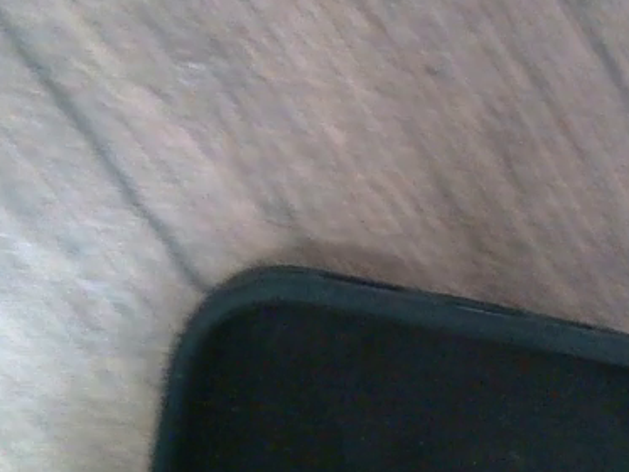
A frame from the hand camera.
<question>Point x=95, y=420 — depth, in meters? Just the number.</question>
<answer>0.092</answer>
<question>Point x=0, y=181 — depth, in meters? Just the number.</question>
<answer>0.089</answer>
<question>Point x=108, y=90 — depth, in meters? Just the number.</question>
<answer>0.088</answer>
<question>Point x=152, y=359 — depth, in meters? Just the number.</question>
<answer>0.092</answer>
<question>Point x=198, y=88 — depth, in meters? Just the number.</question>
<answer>0.089</answer>
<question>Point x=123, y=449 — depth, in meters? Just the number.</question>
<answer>0.093</answer>
